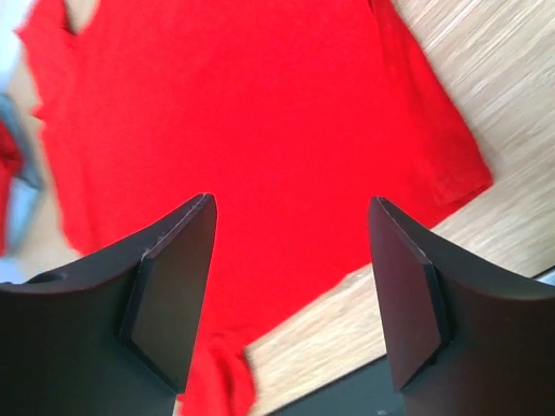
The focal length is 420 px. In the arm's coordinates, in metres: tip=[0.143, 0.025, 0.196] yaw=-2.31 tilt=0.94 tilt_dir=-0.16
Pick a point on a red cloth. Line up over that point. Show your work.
Red cloth: at (246, 68)
Going straight down, the gripper lands at: (453, 157)
Gap right in the image ≈ -0.201 m
Gap up in the image ≈ 0.072 m
Image right, in the arm's axes = (cos(yaw), sin(yaw)) = (cos(-2.31), sin(-2.31)) = (-0.674, -0.739)
Image up, in the arm's axes = (-sin(yaw), cos(yaw)) = (0.739, -0.674)
Move = gap right × image right + gap up × image up = -0.201 × (-0.674, -0.739) + 0.072 × (0.739, -0.674) = (0.189, 0.100) m
Target = tip + move = (0.143, 0.025) + (0.189, 0.100) = (0.332, 0.125) m
Length of the move = √(0.189² + 0.100²) = 0.214 m
Lined up before moving (within 0.02 m)? 0.214 ≥ 0.02, so no
